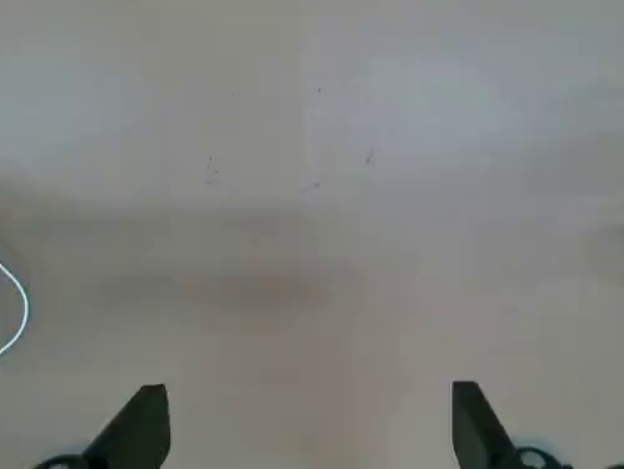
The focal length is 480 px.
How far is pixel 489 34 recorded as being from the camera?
541 mm

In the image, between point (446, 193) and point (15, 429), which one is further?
point (15, 429)

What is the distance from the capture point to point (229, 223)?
23.73 inches

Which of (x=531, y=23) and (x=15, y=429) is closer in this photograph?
(x=531, y=23)

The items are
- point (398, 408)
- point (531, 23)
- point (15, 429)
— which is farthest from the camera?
point (15, 429)

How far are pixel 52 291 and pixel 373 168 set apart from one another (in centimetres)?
43.7

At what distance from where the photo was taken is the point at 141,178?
0.602 metres

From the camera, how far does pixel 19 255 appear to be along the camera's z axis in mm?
631

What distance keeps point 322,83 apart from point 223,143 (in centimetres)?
14.0

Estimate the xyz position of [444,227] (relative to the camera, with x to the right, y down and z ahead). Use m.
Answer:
(0.163, -0.009, 0.582)

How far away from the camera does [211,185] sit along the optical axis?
1.958 ft

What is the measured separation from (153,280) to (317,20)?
0.377 meters

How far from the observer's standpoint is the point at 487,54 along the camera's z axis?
54.4 cm

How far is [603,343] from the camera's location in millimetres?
590

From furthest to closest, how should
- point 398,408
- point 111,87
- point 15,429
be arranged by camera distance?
1. point 15,429
2. point 398,408
3. point 111,87

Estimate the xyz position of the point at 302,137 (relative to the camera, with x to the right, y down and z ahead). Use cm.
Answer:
(-1.1, -11.7, 57.8)

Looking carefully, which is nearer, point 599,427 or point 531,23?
point 531,23

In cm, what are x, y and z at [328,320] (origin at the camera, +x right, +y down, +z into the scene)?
(2.2, 10.8, 61.3)

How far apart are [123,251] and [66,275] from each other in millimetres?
82

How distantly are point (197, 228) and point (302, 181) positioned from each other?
144mm

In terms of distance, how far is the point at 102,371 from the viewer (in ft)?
2.128

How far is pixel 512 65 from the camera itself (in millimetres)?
544

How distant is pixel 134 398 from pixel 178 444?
571 millimetres
